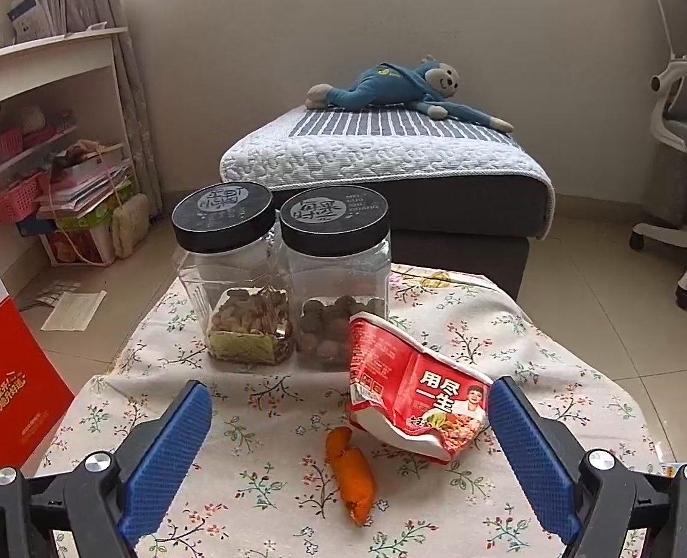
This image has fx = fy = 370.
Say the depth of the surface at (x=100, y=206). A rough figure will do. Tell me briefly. It's 96 cm away.
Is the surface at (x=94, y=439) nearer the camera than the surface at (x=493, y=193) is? Yes
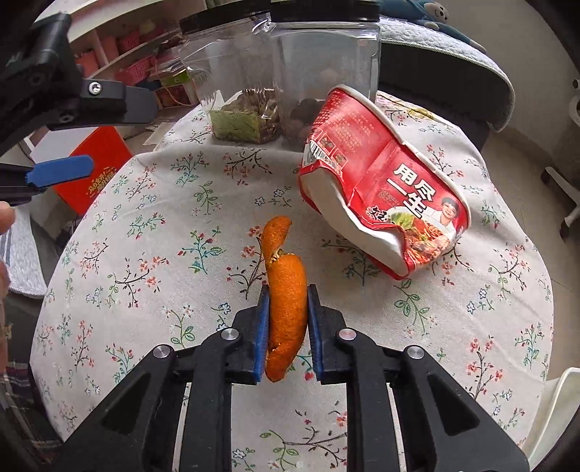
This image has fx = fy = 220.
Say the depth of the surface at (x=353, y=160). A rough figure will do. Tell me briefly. It's 13 cm away.
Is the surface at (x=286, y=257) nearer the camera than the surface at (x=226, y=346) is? No
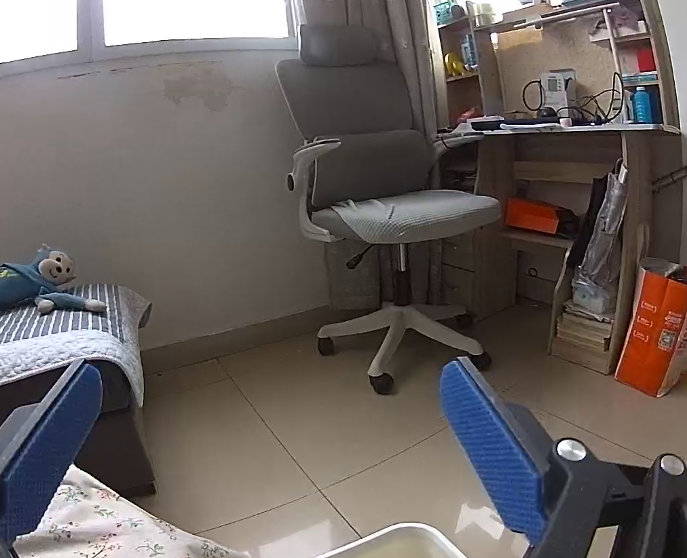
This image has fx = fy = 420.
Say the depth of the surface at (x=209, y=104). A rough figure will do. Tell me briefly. It's 123 cm away.
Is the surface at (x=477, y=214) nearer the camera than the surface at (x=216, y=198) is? Yes
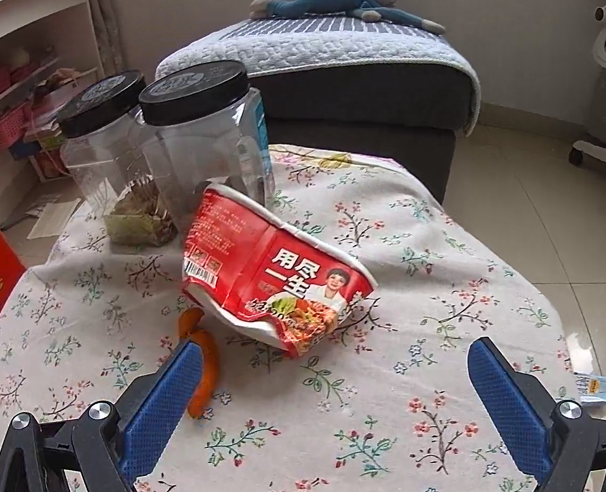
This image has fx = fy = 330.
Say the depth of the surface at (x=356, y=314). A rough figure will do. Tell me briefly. It's 25 cm away.
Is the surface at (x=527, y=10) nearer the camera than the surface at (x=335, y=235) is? No
